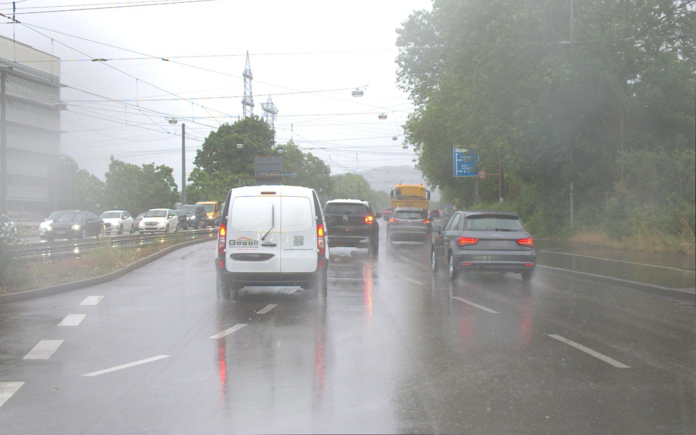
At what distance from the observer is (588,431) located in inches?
339

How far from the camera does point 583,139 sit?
43960 mm

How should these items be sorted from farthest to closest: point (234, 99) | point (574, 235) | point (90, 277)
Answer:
point (574, 235) > point (90, 277) > point (234, 99)

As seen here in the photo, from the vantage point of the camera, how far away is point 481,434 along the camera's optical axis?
27.4 feet

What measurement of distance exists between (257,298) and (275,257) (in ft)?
2.20

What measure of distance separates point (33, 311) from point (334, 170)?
5.39 metres

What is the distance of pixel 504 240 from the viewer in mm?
23474

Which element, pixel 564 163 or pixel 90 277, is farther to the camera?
pixel 564 163

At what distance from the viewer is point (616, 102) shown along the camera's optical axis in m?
42.4

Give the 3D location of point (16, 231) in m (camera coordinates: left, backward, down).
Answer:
(5.17, -19.53, 0.28)

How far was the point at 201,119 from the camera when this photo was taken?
18441 millimetres

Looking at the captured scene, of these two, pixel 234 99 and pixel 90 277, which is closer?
pixel 234 99

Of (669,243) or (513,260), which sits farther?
(669,243)

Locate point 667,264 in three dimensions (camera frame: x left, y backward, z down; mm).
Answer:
(-8961, -34578, 1425)

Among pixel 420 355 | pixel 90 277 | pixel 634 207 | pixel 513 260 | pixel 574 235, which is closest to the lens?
pixel 420 355

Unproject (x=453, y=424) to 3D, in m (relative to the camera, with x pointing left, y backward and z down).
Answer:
(-0.75, -8.61, 1.46)

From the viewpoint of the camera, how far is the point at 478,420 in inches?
349

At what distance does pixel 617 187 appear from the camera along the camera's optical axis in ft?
143

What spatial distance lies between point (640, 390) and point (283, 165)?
910cm

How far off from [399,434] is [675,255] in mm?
25878

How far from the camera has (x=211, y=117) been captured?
18273 millimetres

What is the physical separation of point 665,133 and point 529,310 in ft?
68.9

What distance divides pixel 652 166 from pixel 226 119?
78.7ft
